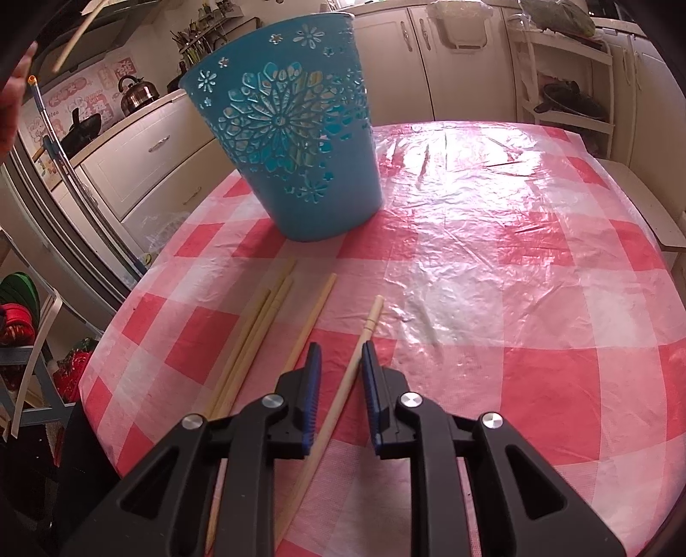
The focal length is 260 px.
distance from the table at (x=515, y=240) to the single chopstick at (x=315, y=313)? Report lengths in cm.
14.0 cm.
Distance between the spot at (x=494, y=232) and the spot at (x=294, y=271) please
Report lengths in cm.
14.6 cm.
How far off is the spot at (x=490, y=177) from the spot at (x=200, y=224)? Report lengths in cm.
33.8 cm.
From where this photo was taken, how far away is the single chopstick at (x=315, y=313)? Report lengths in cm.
15.9 cm.
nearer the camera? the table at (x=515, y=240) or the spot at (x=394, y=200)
The table at (x=515, y=240).
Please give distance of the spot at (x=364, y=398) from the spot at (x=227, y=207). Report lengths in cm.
29.3 cm.
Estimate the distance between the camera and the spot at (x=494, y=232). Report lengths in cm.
15.7 cm.
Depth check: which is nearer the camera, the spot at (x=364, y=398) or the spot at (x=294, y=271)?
The spot at (x=364, y=398).
